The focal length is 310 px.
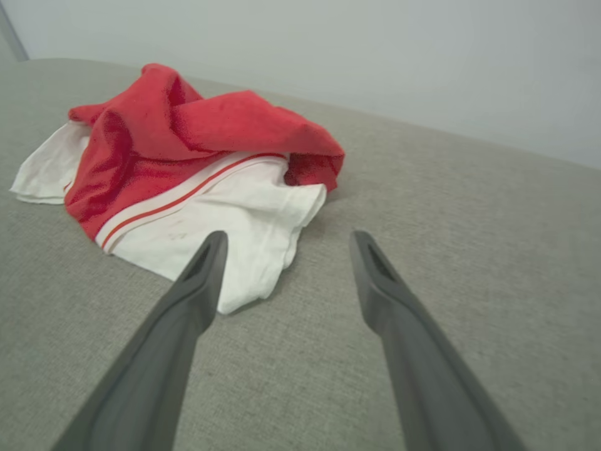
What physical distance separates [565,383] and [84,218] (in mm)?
327

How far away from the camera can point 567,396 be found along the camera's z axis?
0.539ft

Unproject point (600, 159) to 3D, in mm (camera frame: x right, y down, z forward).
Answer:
(456, -101, 462)

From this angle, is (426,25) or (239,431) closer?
(239,431)

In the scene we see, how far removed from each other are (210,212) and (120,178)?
0.081 meters

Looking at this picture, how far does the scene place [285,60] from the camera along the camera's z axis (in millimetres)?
541

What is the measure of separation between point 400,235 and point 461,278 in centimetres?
5.0

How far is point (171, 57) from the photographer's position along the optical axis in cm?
62.1

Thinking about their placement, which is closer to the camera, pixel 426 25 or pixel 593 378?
pixel 593 378

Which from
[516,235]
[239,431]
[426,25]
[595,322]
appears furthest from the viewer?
[426,25]

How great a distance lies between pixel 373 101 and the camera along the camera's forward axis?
0.533 metres

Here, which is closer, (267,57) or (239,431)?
(239,431)

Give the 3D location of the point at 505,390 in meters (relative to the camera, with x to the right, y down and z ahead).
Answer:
(0.110, 0.089, 0.164)

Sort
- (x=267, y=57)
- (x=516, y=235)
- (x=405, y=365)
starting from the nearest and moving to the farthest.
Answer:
(x=405, y=365) < (x=516, y=235) < (x=267, y=57)

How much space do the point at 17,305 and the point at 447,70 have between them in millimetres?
569

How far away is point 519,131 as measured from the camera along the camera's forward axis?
0.481 metres

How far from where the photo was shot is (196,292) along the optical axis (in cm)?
8.2

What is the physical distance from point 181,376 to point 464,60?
1.768ft

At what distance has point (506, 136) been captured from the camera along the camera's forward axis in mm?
494

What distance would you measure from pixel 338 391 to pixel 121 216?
0.592 feet

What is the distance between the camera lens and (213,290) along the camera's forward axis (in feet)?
0.292

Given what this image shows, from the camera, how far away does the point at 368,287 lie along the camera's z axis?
0.281ft

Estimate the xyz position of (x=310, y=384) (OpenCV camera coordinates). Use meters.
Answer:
(0.005, 0.084, 0.161)
